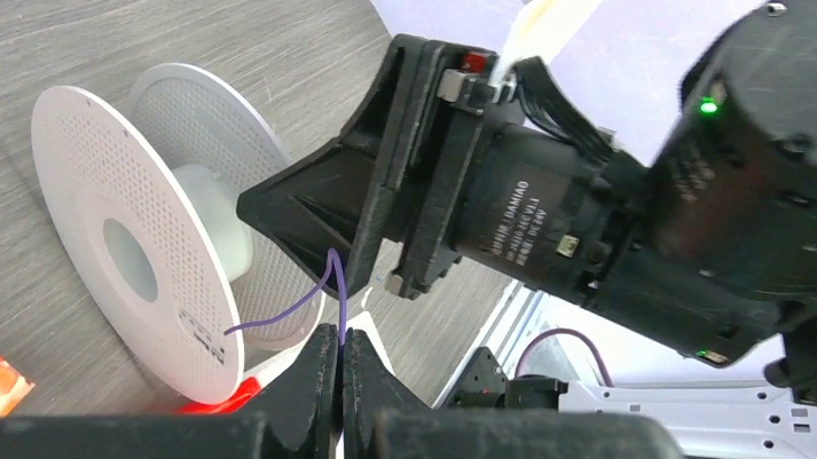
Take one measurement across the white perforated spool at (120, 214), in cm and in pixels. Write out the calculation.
True size ≈ 18.8 cm
Edges: (50, 88), (224, 398)
Size in pixels = √((224 - 50)² + (398 - 88)²) = 355 px
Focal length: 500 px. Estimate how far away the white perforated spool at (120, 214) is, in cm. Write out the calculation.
Distance = focal length × true size / size in pixels = 500 × 18.8 / 355 = 26.5 cm
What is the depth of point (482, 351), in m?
0.637
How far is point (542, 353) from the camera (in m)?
0.733
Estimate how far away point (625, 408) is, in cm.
43.9
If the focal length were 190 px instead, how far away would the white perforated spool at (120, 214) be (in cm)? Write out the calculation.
Distance = focal length × true size / size in pixels = 190 × 18.8 / 355 = 10.1 cm
